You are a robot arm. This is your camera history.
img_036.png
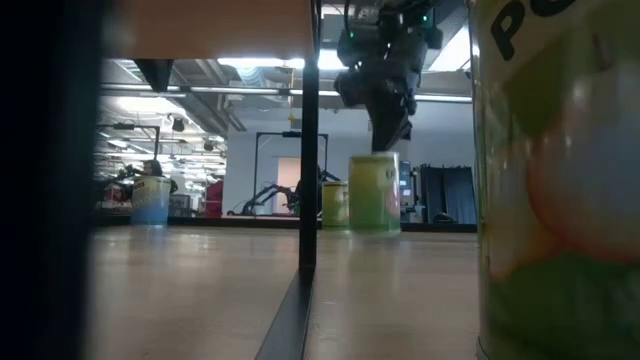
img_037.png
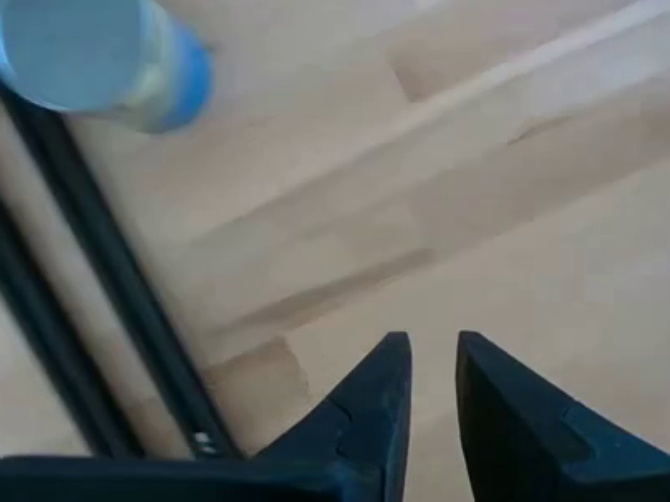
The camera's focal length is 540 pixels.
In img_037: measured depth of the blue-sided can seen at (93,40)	233 millimeters
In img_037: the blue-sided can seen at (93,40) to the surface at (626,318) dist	333 millimeters
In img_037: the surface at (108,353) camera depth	345 millimeters
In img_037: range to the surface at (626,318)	333 millimeters
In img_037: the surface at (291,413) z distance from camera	348 millimeters
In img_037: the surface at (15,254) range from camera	325 millimeters
